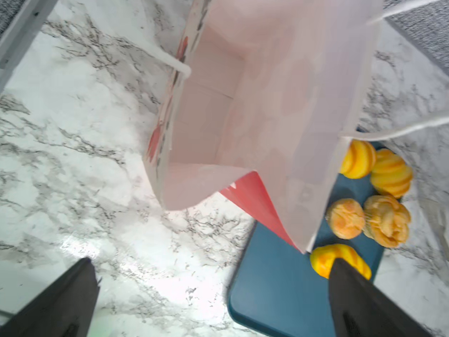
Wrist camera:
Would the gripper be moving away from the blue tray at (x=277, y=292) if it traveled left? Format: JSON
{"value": true}

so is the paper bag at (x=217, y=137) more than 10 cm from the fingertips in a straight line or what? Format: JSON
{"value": true}

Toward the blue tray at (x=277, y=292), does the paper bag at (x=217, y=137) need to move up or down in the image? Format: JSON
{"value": "down"}

